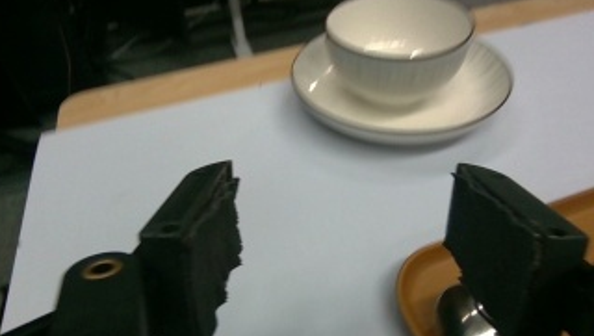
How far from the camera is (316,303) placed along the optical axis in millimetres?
225

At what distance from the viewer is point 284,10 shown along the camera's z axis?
6.704 feet

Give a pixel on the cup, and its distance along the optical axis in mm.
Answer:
(400, 36), 355 mm

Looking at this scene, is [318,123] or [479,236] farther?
[318,123]

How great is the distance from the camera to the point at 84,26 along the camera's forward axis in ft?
5.281

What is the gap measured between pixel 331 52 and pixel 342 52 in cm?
1.7

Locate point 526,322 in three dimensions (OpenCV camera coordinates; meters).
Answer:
(0.043, 0.029, 0.074)

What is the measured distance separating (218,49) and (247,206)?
1659 millimetres

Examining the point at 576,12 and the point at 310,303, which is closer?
the point at 310,303

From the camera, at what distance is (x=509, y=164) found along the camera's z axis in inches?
11.61

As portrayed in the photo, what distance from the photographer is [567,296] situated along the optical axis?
0.234 ft

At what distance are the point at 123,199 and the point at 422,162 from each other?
0.223m

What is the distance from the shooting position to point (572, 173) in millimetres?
283

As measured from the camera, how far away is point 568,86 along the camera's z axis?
36.2 cm

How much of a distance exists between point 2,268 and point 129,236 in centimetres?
106.2

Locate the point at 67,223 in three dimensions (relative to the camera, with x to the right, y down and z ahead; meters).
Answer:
(-0.160, 0.039, 0.284)

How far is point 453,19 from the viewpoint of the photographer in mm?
324

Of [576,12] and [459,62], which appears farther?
[576,12]
